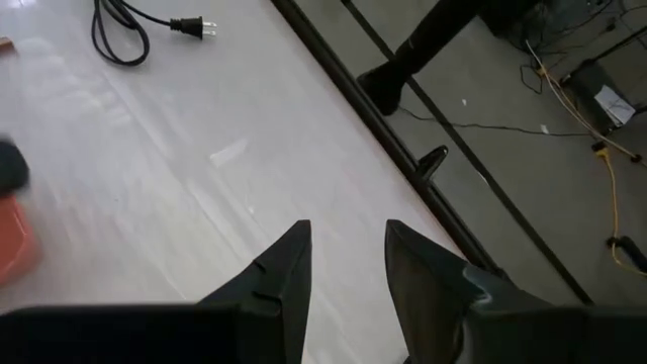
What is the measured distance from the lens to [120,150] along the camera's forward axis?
331 millimetres

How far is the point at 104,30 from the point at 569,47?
9.744 ft

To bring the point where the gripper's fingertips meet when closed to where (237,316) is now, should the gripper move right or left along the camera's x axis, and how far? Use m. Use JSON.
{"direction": "left", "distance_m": 0.020}

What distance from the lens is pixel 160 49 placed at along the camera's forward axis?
388mm

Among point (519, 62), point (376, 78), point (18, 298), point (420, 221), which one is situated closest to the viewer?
point (18, 298)

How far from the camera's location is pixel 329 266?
370 mm

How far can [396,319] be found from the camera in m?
0.378

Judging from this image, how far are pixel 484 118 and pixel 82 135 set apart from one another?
1966 millimetres

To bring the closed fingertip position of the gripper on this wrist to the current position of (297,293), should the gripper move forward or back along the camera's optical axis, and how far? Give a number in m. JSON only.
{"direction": "back", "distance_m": 0.036}

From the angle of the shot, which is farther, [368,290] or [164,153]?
[368,290]

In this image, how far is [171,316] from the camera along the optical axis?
0.113 feet

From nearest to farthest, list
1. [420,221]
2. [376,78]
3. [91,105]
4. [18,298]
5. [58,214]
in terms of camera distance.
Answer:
[18,298] < [58,214] < [91,105] < [420,221] < [376,78]

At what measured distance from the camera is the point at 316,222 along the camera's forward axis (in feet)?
1.259

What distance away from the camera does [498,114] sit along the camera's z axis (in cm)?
194.1

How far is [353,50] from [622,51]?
2.022m

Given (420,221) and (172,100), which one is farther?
(420,221)

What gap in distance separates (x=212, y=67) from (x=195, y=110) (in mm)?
68

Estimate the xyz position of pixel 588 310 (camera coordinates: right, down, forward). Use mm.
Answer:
(30, 14, 37)

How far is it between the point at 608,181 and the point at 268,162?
258.2 cm

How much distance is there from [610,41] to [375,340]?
120.02 inches

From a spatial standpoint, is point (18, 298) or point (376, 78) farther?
point (376, 78)

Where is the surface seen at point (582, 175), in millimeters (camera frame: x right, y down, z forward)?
(1622, -41, 2038)

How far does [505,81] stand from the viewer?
2.096 metres

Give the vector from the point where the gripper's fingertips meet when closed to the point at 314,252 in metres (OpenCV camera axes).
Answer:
(-0.019, 0.060, 0.260)

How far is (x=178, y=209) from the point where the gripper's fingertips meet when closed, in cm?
27.2

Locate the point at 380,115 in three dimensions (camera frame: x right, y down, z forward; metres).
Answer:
(0.082, -0.093, 0.465)

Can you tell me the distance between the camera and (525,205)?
173.8 centimetres
